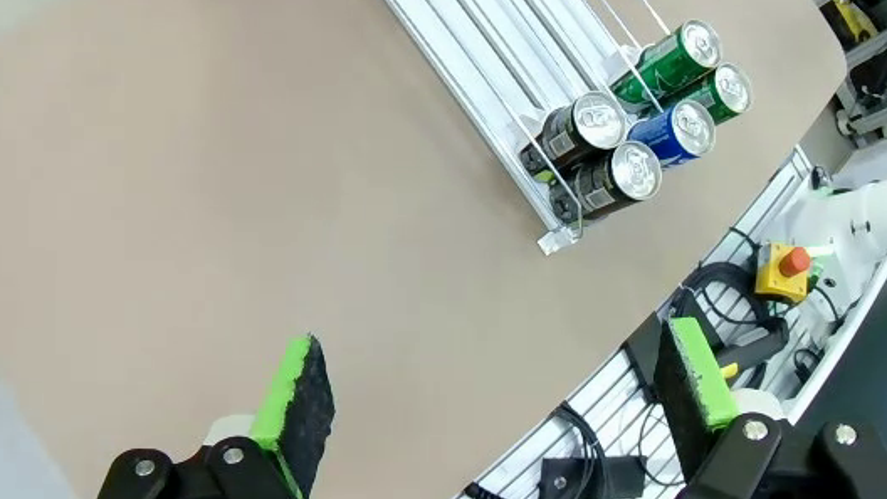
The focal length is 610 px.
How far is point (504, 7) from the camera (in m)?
0.644
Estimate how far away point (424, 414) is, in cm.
51.4
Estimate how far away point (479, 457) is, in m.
0.518
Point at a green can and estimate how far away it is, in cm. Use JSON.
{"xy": [676, 61], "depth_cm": 55.1}
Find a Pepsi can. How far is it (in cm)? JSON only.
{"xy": [679, 133], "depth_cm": 50.4}
